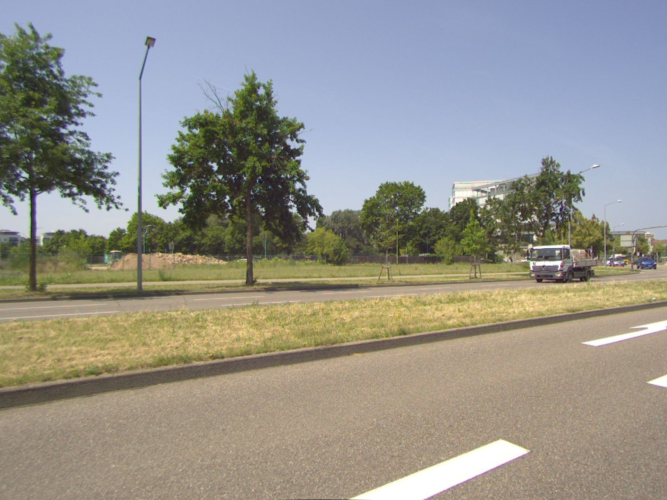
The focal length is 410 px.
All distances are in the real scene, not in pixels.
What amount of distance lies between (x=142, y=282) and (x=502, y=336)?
1938cm

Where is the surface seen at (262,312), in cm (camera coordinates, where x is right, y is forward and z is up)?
(-147, 836, -123)

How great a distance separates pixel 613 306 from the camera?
11.5m

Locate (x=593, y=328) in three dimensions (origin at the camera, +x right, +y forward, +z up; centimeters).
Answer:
(527, 845, -153)

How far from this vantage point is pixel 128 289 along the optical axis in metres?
17.1

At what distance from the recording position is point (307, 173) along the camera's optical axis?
815 inches

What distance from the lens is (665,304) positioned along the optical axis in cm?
1260

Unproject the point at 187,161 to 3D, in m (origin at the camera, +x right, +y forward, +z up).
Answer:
(-7.28, 20.22, 4.24)

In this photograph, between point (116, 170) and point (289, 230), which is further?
point (289, 230)

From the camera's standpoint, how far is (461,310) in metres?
8.68

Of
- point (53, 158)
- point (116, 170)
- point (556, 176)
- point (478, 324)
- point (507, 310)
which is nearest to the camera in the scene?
point (478, 324)

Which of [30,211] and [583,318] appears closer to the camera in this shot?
[583,318]

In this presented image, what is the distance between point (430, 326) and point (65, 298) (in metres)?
13.2

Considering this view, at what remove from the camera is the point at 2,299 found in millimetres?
14031

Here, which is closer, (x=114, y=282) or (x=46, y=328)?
(x=46, y=328)

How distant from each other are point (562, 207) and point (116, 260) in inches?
1960

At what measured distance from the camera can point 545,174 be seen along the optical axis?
1512 inches

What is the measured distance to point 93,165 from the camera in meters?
17.5

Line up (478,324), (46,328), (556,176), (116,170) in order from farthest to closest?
(556,176)
(116,170)
(478,324)
(46,328)

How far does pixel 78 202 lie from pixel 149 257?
36398 millimetres

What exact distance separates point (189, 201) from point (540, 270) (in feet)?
79.8

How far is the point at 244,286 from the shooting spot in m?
20.0

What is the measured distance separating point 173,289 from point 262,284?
173 inches
